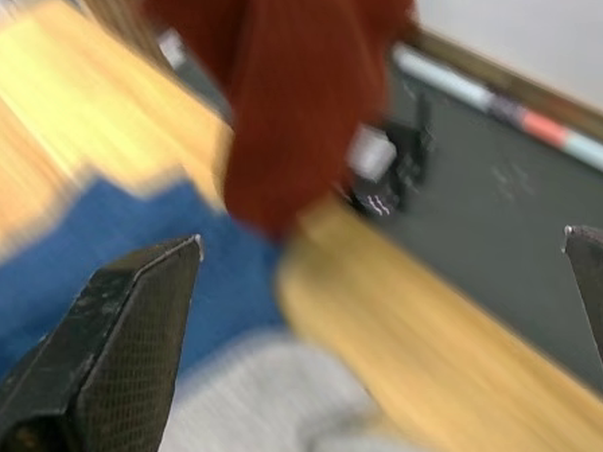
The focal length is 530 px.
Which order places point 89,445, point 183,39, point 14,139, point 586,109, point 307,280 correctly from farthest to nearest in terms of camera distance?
1. point 586,109
2. point 14,139
3. point 307,280
4. point 183,39
5. point 89,445

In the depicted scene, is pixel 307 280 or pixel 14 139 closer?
pixel 307 280

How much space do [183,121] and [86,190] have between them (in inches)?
3.27

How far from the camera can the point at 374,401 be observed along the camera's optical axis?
0.788 feet

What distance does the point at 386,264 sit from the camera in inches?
10.98

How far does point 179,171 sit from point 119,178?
43mm

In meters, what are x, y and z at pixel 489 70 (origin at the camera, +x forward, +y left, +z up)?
(1.127, -0.419, 0.346)

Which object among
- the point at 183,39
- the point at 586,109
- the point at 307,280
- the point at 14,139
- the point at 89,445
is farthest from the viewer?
the point at 586,109

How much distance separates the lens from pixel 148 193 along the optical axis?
13.11 inches

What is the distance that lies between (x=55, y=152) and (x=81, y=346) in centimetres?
36.3

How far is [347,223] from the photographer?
299 millimetres

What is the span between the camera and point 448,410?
231 mm

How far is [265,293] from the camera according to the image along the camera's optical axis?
0.910ft

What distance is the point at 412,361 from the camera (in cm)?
24.7

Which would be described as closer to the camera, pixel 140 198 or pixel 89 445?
pixel 89 445

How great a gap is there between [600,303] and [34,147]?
15.92 inches

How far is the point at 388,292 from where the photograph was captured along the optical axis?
0.27 metres

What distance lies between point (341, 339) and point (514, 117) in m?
0.98

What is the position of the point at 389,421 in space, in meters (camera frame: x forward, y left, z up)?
(0.234, -0.039, -0.086)

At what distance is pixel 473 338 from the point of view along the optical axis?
0.25 m

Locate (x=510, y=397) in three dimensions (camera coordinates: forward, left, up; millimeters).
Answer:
(229, -92, -75)

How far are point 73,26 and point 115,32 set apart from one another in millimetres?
41

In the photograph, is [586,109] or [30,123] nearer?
[30,123]
